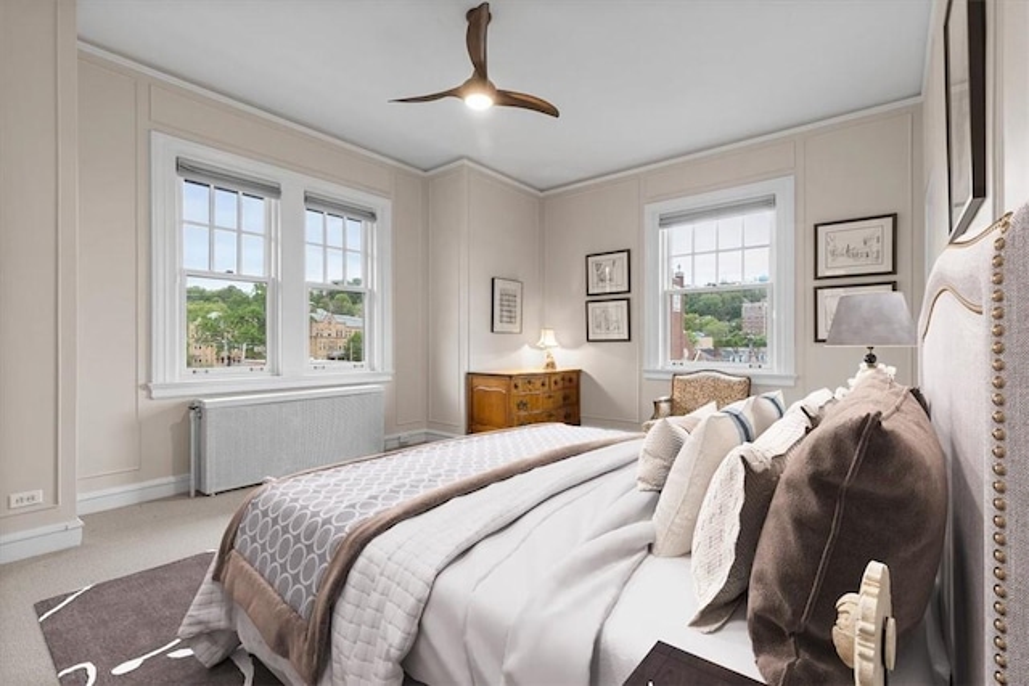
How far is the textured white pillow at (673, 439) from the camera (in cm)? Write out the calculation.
Endpoints: (709, 402), (646, 491)
True size ~ 32.4 cm
Apparent size = sqrt((709 - 646)**2 + (491 - 402)**2) = 109 px
Focal length ~ 530 px
Distance = focal length * true size / apparent size = 530 * 32.4 / 109 = 157.5 cm
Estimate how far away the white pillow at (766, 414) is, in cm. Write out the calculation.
Endpoints: (757, 395), (757, 438)
True size ~ 14.3 cm
Apparent size = 438 - 395 = 43 px
Distance = focal length * true size / apparent size = 530 * 14.3 / 43 = 176.3 cm
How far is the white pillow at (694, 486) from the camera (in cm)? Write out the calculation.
Endpoints: (731, 412), (656, 556)
True size ~ 39.7 cm
Apparent size = sqrt((731 - 656)**2 + (556 - 412)**2) = 162 px
Distance = focal length * true size / apparent size = 530 * 39.7 / 162 = 129.9 cm
